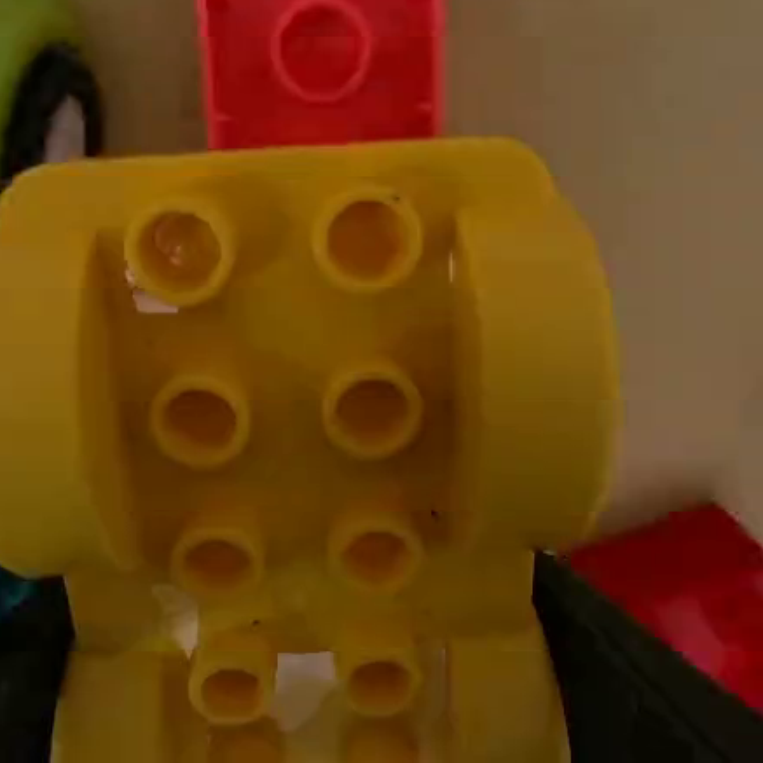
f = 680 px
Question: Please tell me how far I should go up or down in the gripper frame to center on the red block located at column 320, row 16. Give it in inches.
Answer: up 2.9 inches

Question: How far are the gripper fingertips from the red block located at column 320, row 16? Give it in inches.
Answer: 3.0 inches

